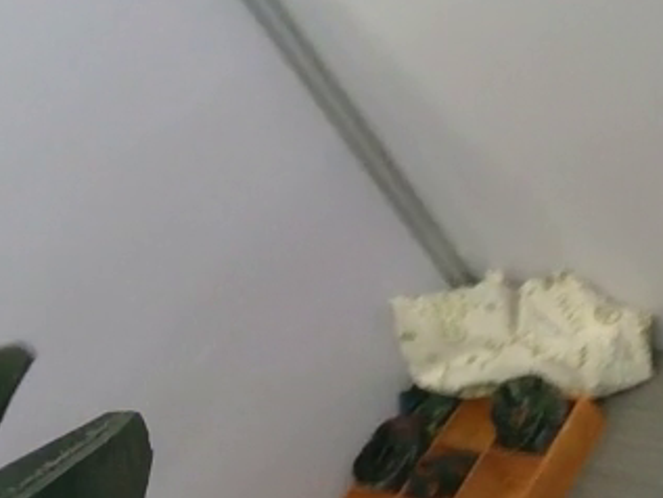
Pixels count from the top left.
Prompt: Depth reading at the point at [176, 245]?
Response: Roughly 96.8 cm from the viewpoint.

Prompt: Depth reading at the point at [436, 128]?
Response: Roughly 99.6 cm from the viewpoint.

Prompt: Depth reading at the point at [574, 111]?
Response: Roughly 83.7 cm from the viewpoint.

